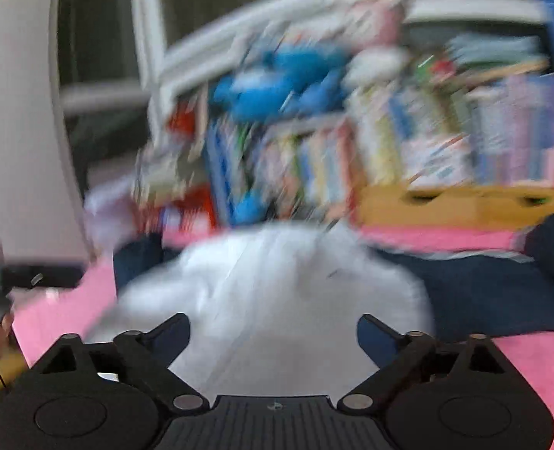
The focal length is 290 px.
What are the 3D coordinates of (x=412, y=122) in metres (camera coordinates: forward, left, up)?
(0.508, -0.269, 0.209)

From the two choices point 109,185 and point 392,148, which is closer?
point 392,148

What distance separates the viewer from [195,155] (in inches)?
27.54

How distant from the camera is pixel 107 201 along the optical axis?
29.68 inches

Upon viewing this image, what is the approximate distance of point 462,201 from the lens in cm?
43.7

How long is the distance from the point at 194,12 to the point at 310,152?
80.5 cm

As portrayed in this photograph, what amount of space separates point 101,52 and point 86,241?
805 mm

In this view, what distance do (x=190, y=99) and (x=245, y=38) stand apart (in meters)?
0.44

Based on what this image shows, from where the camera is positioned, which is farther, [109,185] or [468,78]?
[109,185]

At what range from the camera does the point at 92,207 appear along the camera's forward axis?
2.306ft

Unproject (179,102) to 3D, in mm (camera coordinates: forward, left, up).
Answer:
(935, 347, 447)

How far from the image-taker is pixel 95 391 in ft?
0.16

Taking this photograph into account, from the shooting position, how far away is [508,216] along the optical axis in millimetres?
390

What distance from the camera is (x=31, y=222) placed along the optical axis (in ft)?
1.94

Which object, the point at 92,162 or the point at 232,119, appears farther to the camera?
the point at 92,162

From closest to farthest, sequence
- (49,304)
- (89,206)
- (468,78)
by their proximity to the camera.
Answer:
(468,78)
(49,304)
(89,206)

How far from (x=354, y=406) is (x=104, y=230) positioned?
36.38 inches

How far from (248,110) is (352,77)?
0.24 m

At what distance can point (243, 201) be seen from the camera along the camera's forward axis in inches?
25.56

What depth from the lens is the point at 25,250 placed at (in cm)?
57.0

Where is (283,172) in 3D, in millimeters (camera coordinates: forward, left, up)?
(646, -14, 119)

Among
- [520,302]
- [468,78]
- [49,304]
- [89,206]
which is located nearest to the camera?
[520,302]

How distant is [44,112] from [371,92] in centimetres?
87.1
